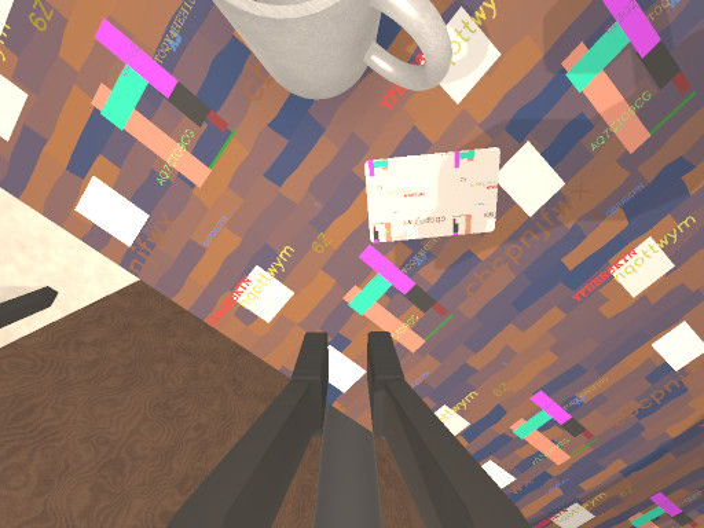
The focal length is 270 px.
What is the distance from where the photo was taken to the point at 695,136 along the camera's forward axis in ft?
0.549

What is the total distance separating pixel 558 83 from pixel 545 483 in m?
0.348

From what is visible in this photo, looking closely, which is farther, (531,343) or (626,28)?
(531,343)

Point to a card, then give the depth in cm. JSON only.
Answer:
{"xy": [432, 194], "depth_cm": 17.6}

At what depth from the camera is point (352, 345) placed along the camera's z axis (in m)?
0.213

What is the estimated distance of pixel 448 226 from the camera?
7.21 inches

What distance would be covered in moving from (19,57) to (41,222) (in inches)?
53.66

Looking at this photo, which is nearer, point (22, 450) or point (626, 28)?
point (626, 28)

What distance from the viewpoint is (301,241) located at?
187mm

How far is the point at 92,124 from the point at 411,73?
0.190m

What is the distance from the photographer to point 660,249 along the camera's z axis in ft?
0.624

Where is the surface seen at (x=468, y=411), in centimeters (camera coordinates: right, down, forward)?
(10.2, 13.0, 23.5)

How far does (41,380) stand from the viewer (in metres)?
0.353

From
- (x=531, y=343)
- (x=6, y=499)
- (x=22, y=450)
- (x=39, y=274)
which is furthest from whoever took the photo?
(x=39, y=274)

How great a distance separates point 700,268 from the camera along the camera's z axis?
0.195 metres

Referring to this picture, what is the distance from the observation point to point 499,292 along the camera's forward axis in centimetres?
20.0

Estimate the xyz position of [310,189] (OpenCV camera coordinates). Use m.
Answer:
(-0.028, -0.049, 0.176)

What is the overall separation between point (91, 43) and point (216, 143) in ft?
0.266
